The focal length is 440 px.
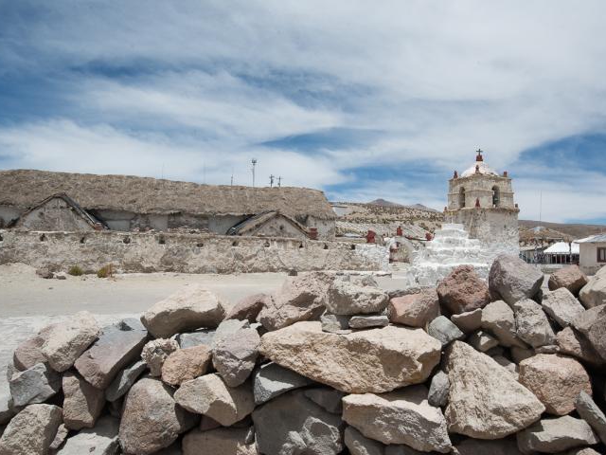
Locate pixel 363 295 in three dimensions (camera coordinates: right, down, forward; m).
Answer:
(0.51, 0.57, 3.72)

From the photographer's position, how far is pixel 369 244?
65.7 ft

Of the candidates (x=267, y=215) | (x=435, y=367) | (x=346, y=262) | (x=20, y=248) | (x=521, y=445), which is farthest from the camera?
(x=267, y=215)

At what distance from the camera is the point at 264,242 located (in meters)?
18.1

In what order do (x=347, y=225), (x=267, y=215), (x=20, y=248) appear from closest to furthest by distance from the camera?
(x=20, y=248) → (x=267, y=215) → (x=347, y=225)

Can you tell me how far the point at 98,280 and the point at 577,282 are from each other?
14.7 meters

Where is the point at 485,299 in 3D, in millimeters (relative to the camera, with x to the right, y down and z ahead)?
(1578, 619, 3798)

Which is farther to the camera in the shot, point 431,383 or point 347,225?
point 347,225

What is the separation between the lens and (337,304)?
380 cm

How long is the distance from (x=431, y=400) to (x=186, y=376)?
81.2 inches

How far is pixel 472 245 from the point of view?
10132 millimetres

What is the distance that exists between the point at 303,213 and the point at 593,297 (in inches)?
953

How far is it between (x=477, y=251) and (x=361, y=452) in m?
7.58

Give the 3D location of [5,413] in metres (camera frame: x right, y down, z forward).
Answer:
(-2.74, 1.72, 4.16)

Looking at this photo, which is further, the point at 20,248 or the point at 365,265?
the point at 365,265

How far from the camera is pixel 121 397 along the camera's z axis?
4.18 m

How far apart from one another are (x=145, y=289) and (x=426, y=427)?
1184cm

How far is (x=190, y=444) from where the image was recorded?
386 cm

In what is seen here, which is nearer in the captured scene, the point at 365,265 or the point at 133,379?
the point at 133,379

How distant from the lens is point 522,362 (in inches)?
131

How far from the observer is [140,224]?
24842 millimetres

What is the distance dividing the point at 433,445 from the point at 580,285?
1987 millimetres

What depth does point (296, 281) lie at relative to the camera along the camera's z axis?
14.1 ft
